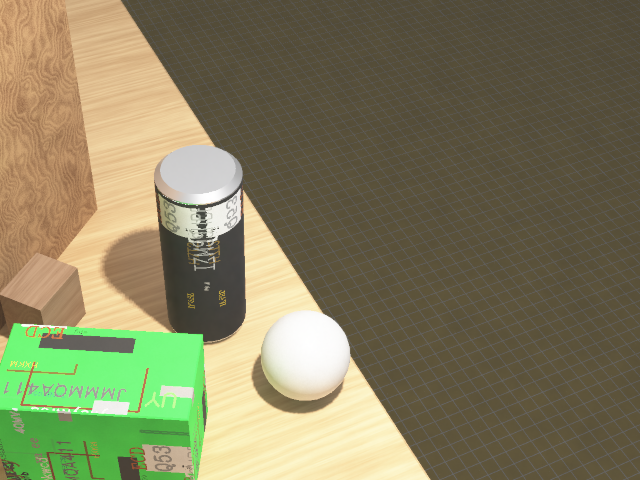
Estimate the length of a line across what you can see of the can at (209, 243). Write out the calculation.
Actual span ≈ 5.1 cm
Opposite edges: (161, 245), (243, 242)
Span in the image = √((243 - 161)² + (245 - 242)²) = 82 px
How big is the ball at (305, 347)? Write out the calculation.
Actual span ≈ 5.6 cm
Opposite edges: (305, 310), (305, 400)
Span in the image = 400 - 310 = 90 px
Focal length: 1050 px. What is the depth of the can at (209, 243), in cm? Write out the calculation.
Depth = focal length · actual span / span in the image = 1050 · 5.1 / 82 = 65.3 cm
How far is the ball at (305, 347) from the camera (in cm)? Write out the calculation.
Depth = focal length · actual span / span in the image = 1050 · 5.6 / 90 = 65.3 cm
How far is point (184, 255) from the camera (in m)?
0.645
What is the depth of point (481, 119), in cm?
237.4
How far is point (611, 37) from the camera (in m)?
2.627
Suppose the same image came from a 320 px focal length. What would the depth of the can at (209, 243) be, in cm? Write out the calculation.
Depth = focal length · actual span / span in the image = 320 · 5.1 / 82 = 19.9 cm
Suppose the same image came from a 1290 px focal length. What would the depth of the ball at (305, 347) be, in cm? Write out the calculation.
Depth = focal length · actual span / span in the image = 1290 · 5.6 / 90 = 80.3 cm
